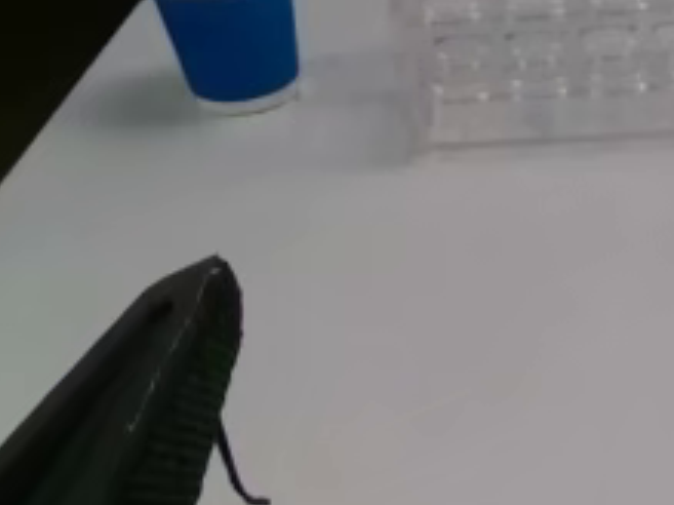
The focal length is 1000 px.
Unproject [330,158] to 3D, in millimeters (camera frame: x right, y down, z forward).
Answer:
(0, -44, 493)

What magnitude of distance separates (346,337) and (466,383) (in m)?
0.055

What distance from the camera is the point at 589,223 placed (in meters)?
0.417

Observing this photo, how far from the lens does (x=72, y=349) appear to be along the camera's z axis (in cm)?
40.7

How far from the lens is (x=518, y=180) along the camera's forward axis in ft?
1.479

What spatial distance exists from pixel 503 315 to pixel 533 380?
38 mm

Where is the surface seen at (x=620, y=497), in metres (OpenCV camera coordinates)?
(0.089, 0.077, 0.297)

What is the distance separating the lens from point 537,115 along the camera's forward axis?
0.471m

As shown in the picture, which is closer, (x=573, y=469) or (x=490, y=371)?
(x=573, y=469)

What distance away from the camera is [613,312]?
368 mm

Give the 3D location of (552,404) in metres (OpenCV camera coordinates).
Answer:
(0.075, 0.053, 0.334)

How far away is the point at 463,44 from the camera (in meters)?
0.461

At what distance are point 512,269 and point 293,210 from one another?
0.111m

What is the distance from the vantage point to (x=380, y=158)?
19.11 inches

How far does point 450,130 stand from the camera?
485 mm

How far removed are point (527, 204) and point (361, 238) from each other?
0.244 ft

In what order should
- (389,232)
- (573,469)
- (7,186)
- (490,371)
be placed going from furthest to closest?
(7,186) > (389,232) > (490,371) > (573,469)

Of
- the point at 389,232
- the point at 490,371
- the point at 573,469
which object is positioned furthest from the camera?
the point at 389,232

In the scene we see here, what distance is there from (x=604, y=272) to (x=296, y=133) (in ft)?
0.629

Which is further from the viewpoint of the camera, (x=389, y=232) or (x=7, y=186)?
(x=7, y=186)

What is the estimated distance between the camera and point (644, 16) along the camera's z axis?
1.426 ft

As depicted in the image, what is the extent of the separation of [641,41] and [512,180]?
85 millimetres
